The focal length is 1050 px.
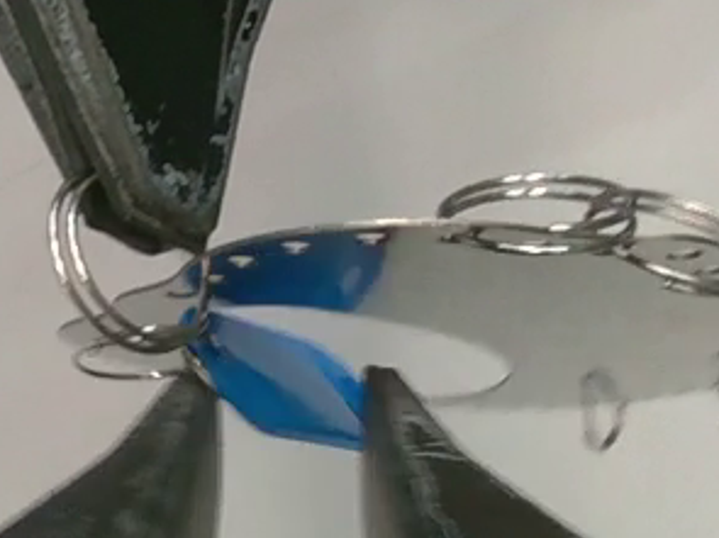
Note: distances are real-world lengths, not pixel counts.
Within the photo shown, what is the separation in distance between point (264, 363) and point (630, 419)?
371mm

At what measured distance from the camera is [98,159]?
0.122 metres

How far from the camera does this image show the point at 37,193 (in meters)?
0.813

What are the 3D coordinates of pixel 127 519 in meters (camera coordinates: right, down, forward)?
(-0.020, 0.022, 0.090)

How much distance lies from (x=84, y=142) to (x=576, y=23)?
475mm

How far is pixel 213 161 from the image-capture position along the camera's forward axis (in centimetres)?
13.3

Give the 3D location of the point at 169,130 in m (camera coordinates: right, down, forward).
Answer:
(-0.023, -0.017, 0.127)

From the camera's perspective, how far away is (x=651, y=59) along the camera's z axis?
0.526 meters

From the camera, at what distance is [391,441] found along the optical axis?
0.114m

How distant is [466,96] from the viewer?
23.15 inches

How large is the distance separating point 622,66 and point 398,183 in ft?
0.455

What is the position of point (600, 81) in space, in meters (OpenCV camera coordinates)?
(0.122, -0.096, 0.540)

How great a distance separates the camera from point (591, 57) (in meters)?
0.548

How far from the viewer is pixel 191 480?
107mm

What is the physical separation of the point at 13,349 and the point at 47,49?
0.694 metres

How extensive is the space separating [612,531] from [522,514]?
40.2cm

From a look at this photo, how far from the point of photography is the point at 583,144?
1.758 feet
